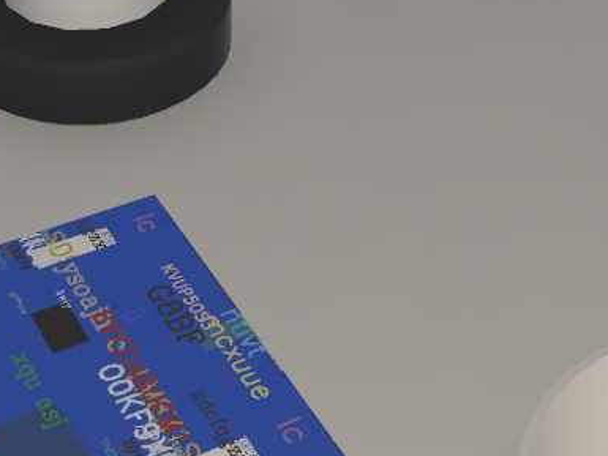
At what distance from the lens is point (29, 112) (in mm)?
594

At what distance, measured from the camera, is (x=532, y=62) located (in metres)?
0.652

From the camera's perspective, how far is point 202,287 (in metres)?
0.293

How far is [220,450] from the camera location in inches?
10.25
